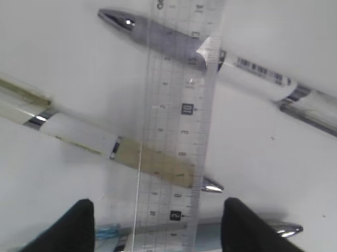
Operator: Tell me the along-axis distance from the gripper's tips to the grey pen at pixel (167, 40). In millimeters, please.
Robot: It's 29 millimeters.
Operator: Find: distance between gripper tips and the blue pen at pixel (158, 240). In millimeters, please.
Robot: Something like 30 millimeters.
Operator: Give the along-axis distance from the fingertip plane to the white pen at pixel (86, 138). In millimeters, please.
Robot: The white pen at pixel (86, 138) is 23 millimeters ahead.
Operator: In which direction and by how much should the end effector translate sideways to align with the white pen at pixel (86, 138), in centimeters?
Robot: About 3.1 centimeters to the left.
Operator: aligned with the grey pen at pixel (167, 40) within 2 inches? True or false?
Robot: False.
